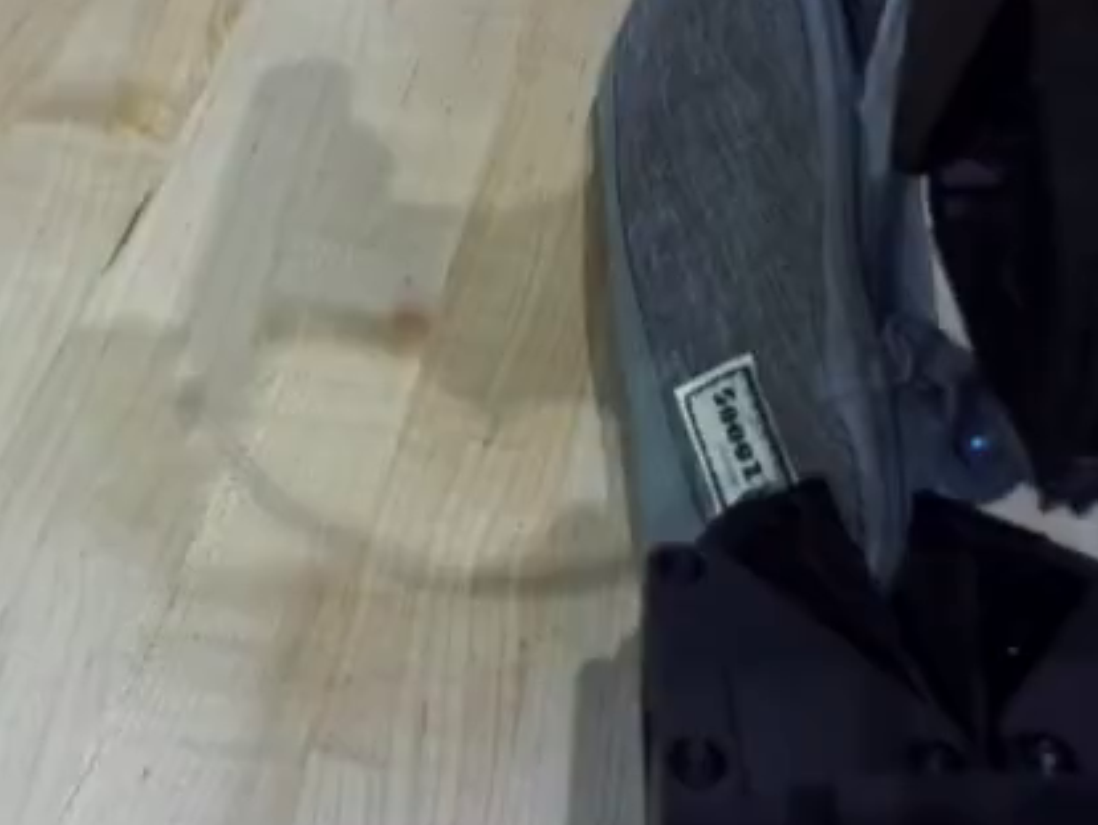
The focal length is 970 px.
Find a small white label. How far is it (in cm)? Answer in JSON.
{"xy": [722, 407], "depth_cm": 22.1}
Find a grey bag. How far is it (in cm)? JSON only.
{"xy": [799, 380], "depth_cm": 21.7}
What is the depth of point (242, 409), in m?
0.253
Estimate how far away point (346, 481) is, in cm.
24.7
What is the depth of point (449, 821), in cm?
21.2
